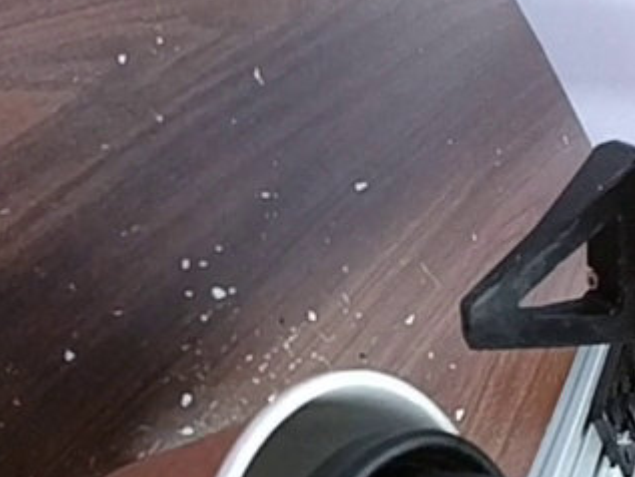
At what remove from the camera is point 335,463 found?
0.107 metres

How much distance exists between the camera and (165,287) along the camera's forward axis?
0.213m

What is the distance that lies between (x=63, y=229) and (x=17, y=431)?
0.204 ft

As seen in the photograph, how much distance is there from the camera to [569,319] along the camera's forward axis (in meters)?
0.195

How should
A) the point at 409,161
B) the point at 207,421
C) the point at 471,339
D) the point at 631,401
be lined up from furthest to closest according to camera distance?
the point at 631,401, the point at 409,161, the point at 207,421, the point at 471,339

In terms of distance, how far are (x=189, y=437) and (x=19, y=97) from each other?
12.0 cm

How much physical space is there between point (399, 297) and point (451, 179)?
10.1cm

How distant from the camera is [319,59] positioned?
1.039ft

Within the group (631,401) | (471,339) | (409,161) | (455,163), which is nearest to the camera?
(471,339)

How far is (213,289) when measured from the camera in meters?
0.228

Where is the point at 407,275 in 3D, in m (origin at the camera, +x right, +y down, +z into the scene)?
(0.042, 0.017, 0.312)

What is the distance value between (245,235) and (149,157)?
46 millimetres

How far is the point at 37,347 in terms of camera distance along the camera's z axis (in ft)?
0.573

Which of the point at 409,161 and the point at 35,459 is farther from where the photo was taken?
the point at 409,161

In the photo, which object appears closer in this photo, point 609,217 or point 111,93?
point 609,217

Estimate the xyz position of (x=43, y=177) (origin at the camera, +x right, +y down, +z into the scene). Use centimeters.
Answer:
(-8.3, -2.0, 19.3)

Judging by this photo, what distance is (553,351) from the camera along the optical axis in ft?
1.322

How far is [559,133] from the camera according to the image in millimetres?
537

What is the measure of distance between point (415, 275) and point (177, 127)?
13.7 cm

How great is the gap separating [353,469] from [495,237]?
0.999 feet

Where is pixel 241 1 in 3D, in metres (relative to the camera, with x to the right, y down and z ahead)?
(-0.033, -0.107, 0.290)

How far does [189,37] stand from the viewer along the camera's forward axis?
25.8 cm
